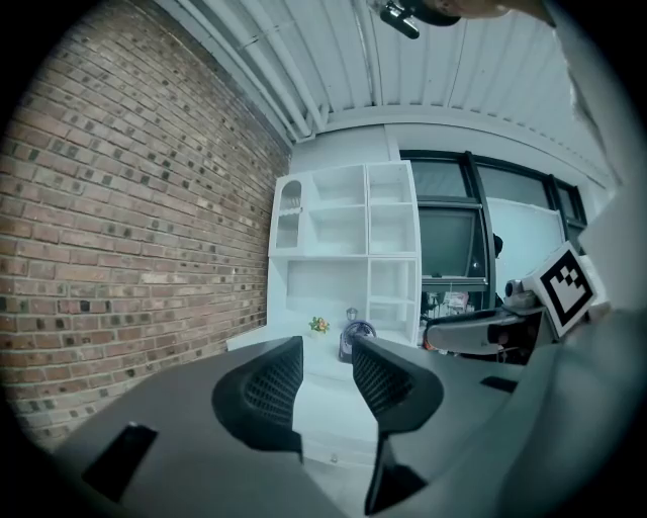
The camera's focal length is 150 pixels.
### What's the distance from my viewpoint to the spot at column 374, row 282? [inches] Reply in plain English.
It's 44.2 inches away.

### What's the distance from my viewpoint to the spot at column 389, row 270? [inches] Reply in plain English.
It's 43.2 inches away.

### What's the distance from my viewpoint to the spot at column 435, row 344? [inches] Reply in plain English.
It's 5.4 inches away.

### What's the distance from my viewpoint to the spot at column 423, row 258? [inches] Reply in plain English.
It's 54.6 inches away.

